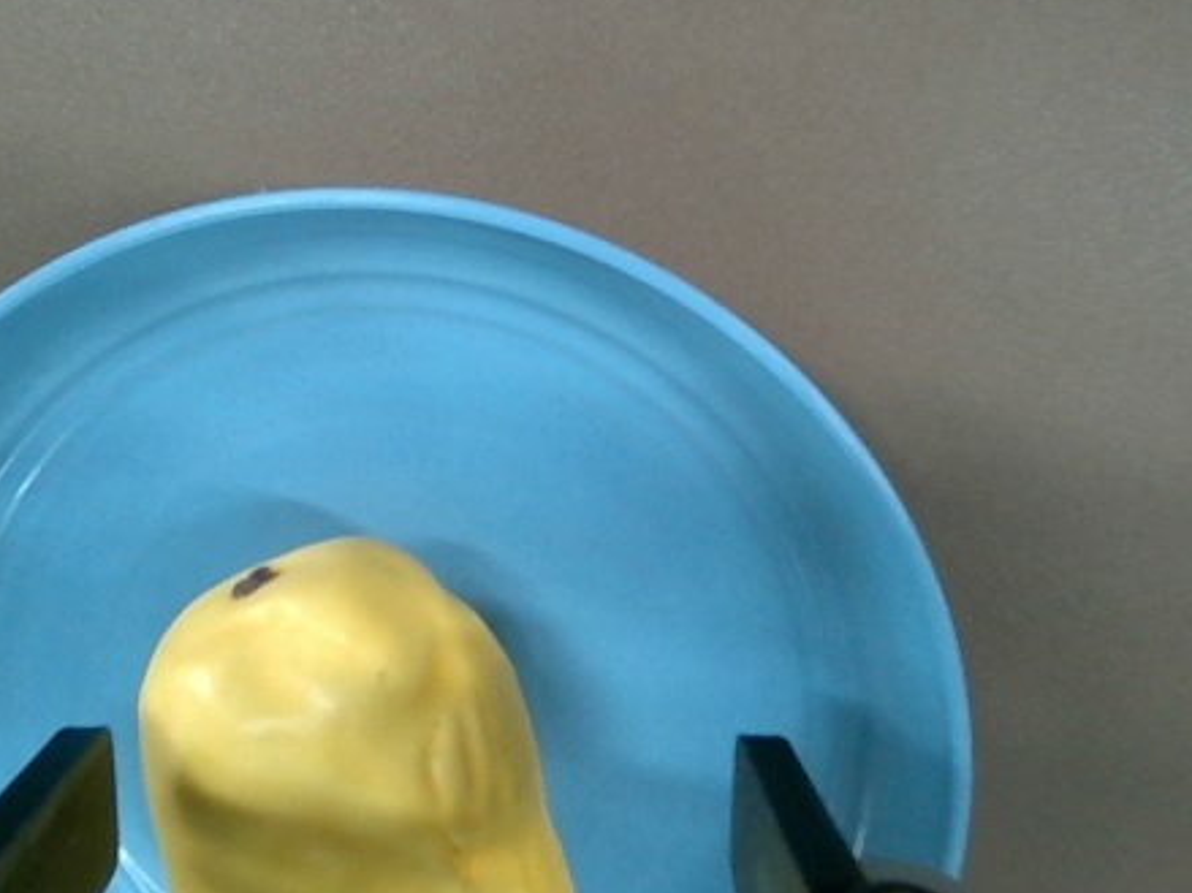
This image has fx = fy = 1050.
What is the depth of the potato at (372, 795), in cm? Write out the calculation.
True size ≈ 5.7 cm
Opposite edges: (160, 847), (537, 755)
Size in the image = √((537 − 160)² + (847 − 755)²) = 388 px
Distance = focal length × true size / size in the image = 1050 × 5.7 / 388 = 15.4 cm
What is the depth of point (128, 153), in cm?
18.5
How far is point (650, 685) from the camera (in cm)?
18.8
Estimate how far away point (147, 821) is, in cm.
19.3
